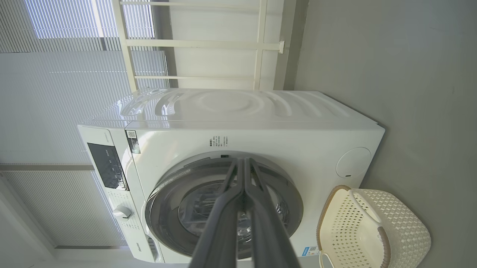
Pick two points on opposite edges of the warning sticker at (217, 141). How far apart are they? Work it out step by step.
True size ≈ 4.2 cm
Edges: (209, 141), (228, 141)
Apparent size = 228 - 209 = 19 px
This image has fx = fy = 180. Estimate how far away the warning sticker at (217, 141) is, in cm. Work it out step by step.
Distance = focal length · true size / apparent size = 180 · 4.2 / 19 = 39.8 cm
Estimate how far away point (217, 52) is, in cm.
104.0
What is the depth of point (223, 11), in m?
0.955
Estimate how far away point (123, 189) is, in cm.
46.6
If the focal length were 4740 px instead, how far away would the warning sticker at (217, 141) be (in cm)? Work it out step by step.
Distance = focal length · true size / apparent size = 4740 · 4.2 / 19 = 1047.8 cm
